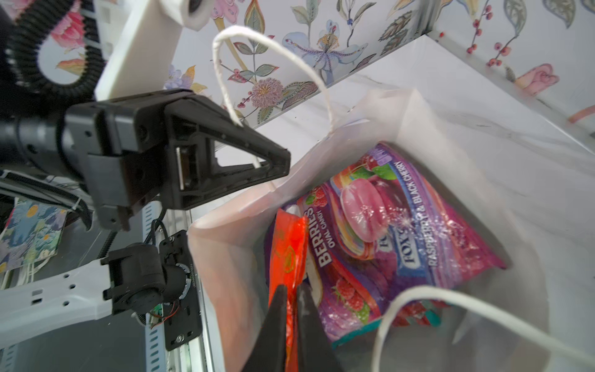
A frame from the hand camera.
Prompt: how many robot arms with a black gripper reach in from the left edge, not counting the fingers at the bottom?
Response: There are two, one at the upper left and one at the lower left.

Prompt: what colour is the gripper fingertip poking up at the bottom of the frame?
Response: bright orange-red

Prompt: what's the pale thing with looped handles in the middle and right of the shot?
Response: It's an open white bag with colourful packaging inside.

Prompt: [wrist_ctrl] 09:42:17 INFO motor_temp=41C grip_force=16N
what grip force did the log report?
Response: 16 N

Prompt: From this vantage point, how far off is point column 93, row 310?
Response: Around 27.6 centimetres.

